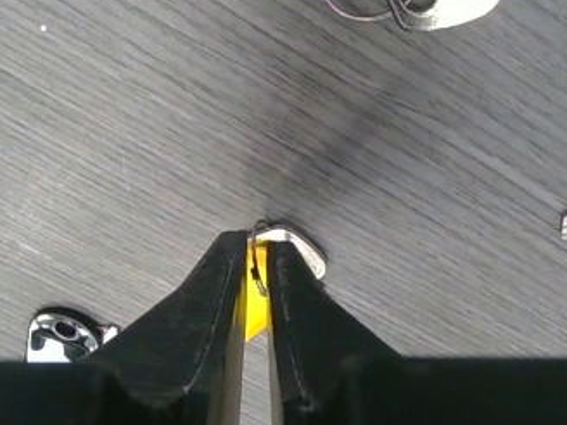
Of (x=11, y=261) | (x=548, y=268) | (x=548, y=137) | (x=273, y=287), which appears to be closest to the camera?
(x=273, y=287)

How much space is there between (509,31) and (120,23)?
0.074 m

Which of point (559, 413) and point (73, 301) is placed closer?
point (559, 413)

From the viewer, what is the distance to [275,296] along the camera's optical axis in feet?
0.359

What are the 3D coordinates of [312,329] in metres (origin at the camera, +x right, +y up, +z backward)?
(0.004, -0.015, -0.091)

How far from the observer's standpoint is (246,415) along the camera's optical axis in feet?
0.730

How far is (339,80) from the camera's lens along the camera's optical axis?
13.4cm

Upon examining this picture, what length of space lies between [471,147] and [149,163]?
0.071 metres

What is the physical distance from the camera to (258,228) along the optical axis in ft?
0.538

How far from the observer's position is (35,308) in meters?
0.197

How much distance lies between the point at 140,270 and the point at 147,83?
5.9 centimetres

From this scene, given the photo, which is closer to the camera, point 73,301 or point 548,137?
point 548,137

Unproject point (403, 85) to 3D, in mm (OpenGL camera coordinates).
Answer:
(24, 25, -133)

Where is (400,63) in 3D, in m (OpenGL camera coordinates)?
(0.022, 0.029, -0.129)

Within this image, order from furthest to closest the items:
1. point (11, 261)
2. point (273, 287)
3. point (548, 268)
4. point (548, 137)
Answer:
point (11, 261) > point (548, 268) > point (548, 137) > point (273, 287)

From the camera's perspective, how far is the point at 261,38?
0.423ft

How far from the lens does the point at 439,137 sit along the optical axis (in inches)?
5.52

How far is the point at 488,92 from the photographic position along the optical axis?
13.2 centimetres

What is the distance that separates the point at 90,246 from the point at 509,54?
0.111m

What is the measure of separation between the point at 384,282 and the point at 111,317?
7.9cm

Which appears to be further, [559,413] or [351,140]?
[351,140]

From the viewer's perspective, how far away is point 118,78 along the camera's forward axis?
139 mm
